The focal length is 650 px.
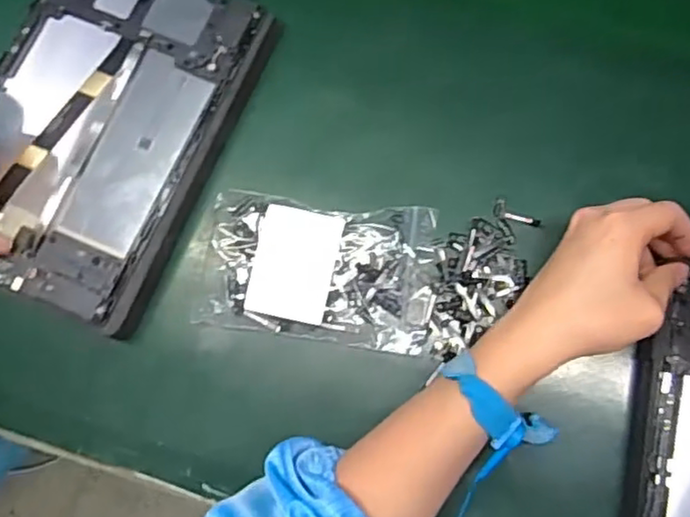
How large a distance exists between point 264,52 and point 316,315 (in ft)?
0.627

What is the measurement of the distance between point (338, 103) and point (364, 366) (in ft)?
0.624

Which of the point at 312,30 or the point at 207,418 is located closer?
the point at 207,418

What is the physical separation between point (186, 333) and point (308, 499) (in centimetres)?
14.8

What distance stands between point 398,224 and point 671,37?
25.8 cm

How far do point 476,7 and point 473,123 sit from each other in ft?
0.328

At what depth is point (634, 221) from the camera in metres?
0.349

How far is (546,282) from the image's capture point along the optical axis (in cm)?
36.4

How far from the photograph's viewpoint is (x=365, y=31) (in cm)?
48.3

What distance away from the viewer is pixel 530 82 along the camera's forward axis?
1.501ft

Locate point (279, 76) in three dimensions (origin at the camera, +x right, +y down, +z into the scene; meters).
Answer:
(-0.045, -0.133, 0.472)

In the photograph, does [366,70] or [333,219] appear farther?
[366,70]

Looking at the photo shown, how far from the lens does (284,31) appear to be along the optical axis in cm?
47.6

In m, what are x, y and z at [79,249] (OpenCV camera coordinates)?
(-0.167, -0.007, 0.437)

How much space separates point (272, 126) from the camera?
0.467 metres

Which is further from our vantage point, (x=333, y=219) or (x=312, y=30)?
(x=312, y=30)

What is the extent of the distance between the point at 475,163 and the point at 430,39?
104 millimetres

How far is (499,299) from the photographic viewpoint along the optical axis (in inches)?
16.67

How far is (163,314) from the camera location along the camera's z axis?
0.445 m

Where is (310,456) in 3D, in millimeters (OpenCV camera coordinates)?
(-18, 115, 390)

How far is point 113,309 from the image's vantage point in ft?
1.424
